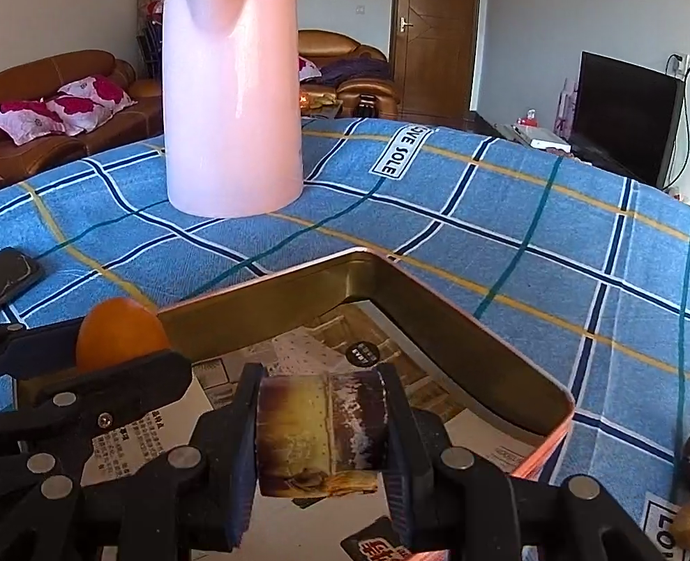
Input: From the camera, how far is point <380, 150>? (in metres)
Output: Approx. 0.441 metres.
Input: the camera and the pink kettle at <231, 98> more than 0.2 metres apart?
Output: Yep.
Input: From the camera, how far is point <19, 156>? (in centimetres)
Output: Approx. 145.8 centimetres.
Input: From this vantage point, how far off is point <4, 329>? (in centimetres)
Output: Approx. 12.5 centimetres.
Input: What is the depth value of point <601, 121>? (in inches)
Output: Approx. 62.1 inches.
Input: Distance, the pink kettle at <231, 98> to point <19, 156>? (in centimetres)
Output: Approx. 181.5 centimetres.
